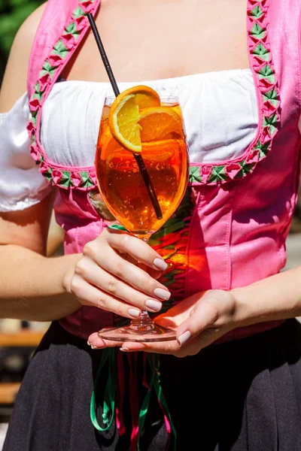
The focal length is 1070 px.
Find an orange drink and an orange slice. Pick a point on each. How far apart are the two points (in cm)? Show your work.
Orange drink: at (155, 161), depth: about 98.9 cm
Orange slice: at (131, 115), depth: about 97.2 cm
Gap in the image plane: about 4.7 cm
Depth gap = 98.9 - 97.2 = 1.7 cm
Distance = sqrt(gap in the image plane^2 + depth gap^2) = sqrt(4.7^2 + 1.7^2) = 5.0 cm
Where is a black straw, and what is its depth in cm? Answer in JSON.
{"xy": [117, 92], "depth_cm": 101.1}
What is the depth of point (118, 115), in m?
0.968
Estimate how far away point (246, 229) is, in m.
1.118
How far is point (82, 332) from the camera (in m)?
1.163
